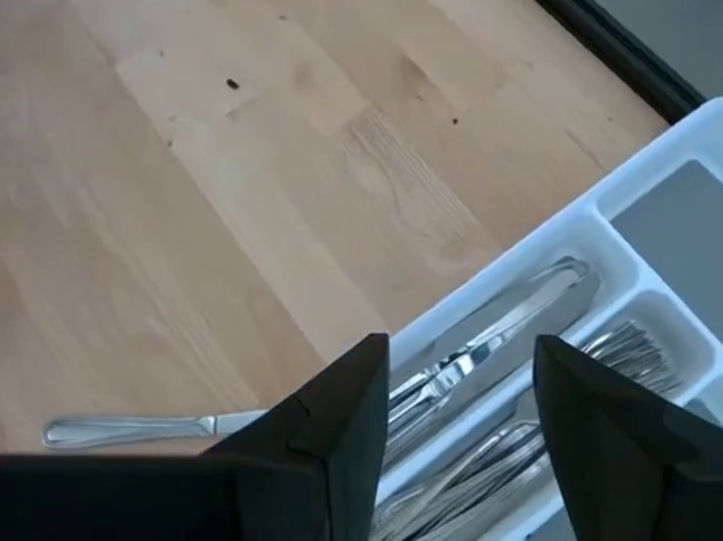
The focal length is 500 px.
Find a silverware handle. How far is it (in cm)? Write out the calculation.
Pixel: (70, 433)
Edges: (42, 434), (213, 428)
Span in the image = √((213 − 42)² + (434 − 428)²) = 171 px
Actual span ≈ 11.1 cm
Distance from the camera = focal length × actual span / span in the image = 500 × 11.1 / 171 = 32.5 cm
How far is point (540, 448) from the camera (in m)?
0.28
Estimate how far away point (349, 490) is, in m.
0.07
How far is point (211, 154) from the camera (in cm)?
37.3
